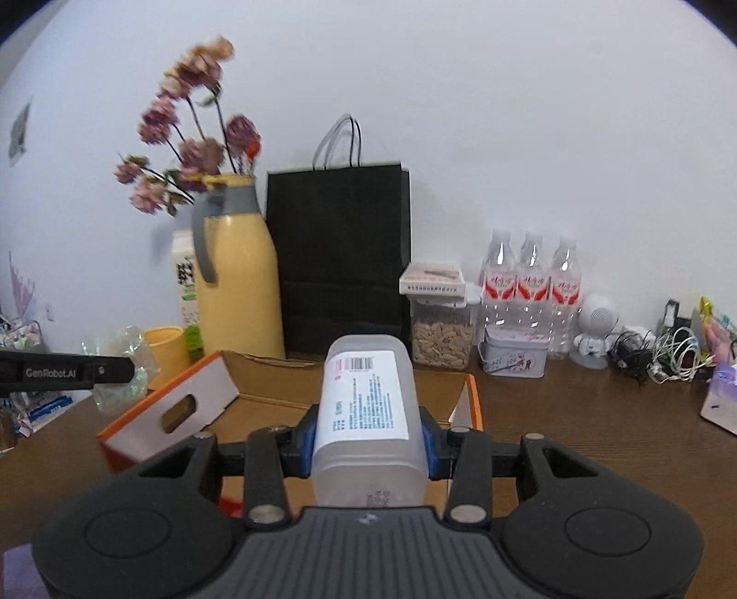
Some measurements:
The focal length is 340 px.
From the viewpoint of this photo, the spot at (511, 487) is 27.3 centimeters away.
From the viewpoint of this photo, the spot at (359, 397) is 11.2 centimeters away.
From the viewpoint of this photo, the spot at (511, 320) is 57.2 centimeters away.
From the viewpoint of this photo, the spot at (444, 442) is 10.0 centimeters away.
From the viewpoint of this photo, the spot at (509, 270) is 56.5 centimeters away.
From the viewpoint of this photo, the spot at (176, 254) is 55.6 centimeters away.
